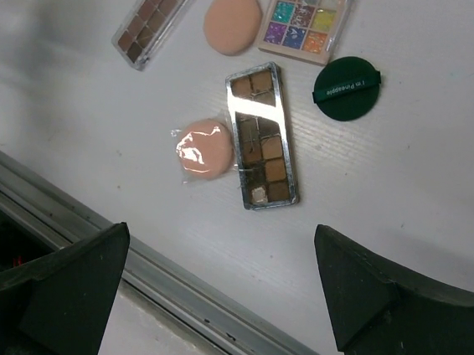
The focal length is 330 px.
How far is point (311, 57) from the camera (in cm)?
28.2
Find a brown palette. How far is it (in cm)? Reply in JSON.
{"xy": [254, 90], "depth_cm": 30.6}
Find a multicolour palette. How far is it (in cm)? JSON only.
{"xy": [304, 21], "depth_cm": 28.4}
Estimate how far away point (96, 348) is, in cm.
11.7
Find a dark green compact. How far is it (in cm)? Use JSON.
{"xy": [347, 85], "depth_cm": 26.4}
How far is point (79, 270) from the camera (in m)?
0.104
